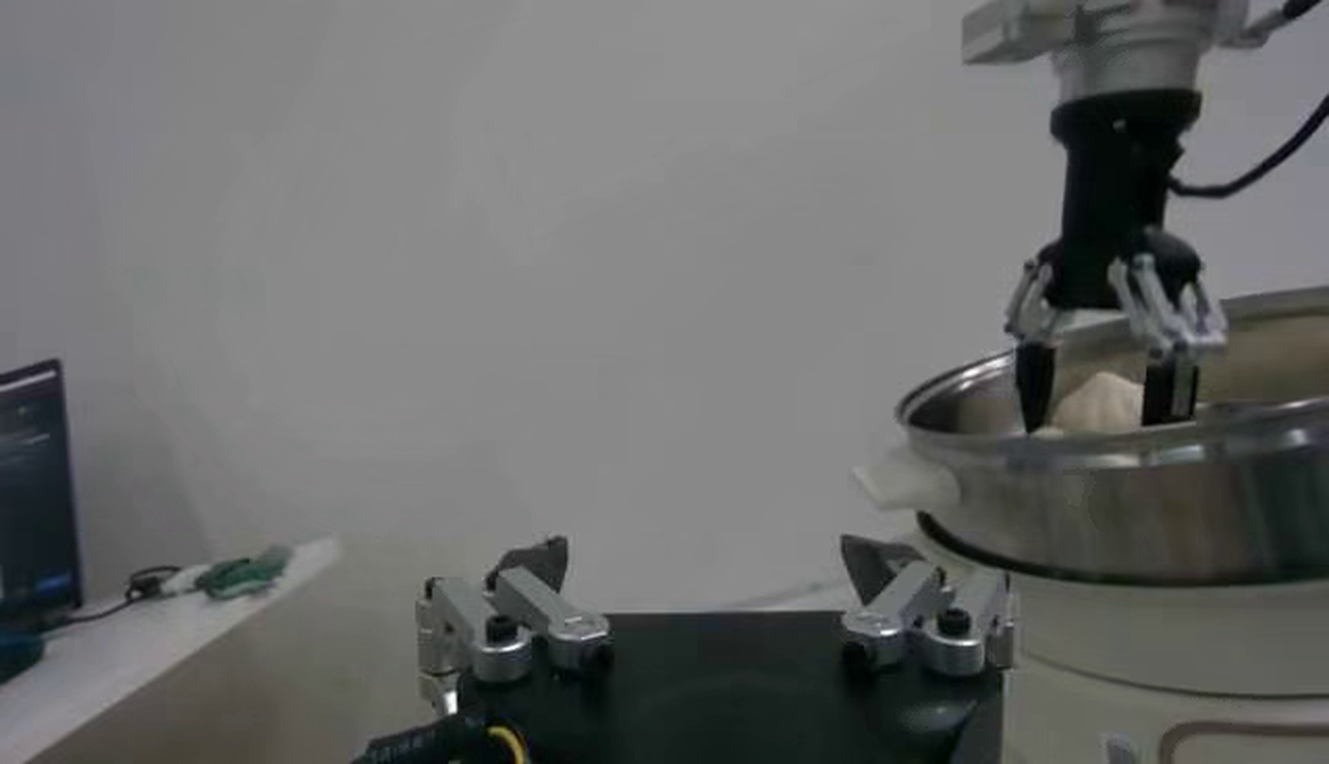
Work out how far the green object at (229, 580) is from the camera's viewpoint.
55.8 cm

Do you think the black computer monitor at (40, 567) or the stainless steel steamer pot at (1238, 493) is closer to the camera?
the stainless steel steamer pot

